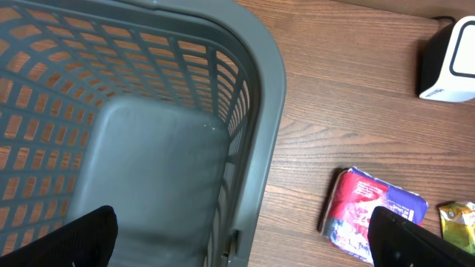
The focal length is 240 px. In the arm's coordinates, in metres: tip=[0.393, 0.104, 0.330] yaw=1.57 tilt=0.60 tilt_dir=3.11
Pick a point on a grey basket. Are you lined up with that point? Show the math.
Grey basket: at (266, 110)
Spot straight below the gripper: (235, 203)
Gap right in the image ≈ 0.018 m
Gap up in the image ≈ 0.056 m
Image right, in the arm's axes = (cos(yaw), sin(yaw)) = (cos(1.57), sin(1.57)) = (0.001, 1.000)
Image up, in the arm's axes = (-sin(yaw), cos(yaw)) = (-1.000, 0.001)
Move = gap right · image right + gap up · image up = 0.018 · (0.001, 1.000) + 0.056 · (-1.000, 0.001) = (-0.056, 0.018) m
Target = tip + move = (0.393, 0.104) + (-0.056, 0.018) = (0.337, 0.122) m
Length of the move = √((-0.056)² + 0.018²) = 0.059 m
Lined up (within 0.02 m)? 0.059 ≥ 0.02, so no
